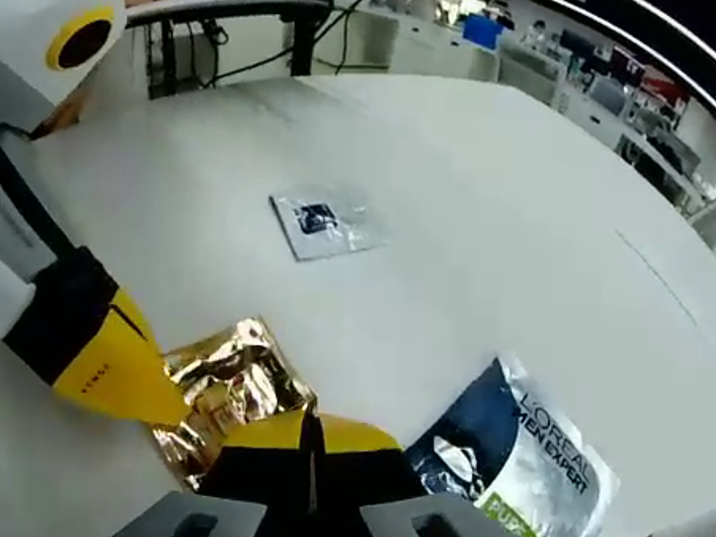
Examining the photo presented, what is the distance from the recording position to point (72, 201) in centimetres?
17.3

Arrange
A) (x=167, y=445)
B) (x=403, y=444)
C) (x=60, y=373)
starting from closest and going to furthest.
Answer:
1. (x=60, y=373)
2. (x=167, y=445)
3. (x=403, y=444)

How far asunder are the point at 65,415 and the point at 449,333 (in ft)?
0.62

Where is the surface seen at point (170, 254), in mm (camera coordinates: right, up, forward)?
(-103, 8, 164)

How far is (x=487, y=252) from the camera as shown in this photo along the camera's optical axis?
22.3 cm

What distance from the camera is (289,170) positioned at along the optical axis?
0.24 m

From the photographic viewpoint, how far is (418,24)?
2135 millimetres

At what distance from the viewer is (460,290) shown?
0.631ft

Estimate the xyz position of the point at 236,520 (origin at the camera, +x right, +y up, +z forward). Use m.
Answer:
(-0.021, -0.049, 0.048)

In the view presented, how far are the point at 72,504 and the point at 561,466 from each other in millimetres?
216

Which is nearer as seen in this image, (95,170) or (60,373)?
(60,373)

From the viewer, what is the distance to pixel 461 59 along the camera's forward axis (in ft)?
6.50

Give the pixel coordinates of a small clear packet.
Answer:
(323,224)

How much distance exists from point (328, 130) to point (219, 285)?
0.685 ft

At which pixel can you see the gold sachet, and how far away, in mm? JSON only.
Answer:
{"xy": [228, 390], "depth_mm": 123}

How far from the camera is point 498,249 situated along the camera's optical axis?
0.751ft

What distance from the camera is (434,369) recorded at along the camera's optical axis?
152 millimetres

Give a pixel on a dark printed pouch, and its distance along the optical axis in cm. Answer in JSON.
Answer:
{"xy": [518, 460], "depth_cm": 12.2}

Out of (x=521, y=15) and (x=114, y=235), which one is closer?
(x=114, y=235)

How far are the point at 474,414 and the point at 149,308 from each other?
0.16 meters
